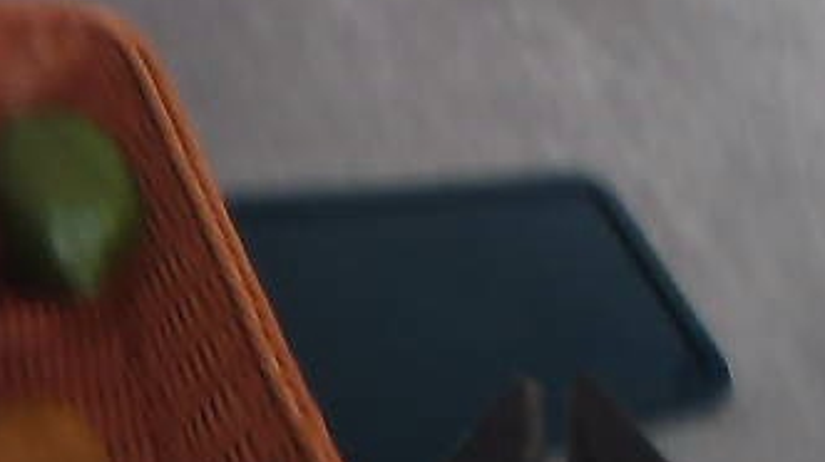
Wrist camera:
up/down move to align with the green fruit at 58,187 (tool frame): down: 89 mm
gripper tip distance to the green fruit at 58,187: 340 mm
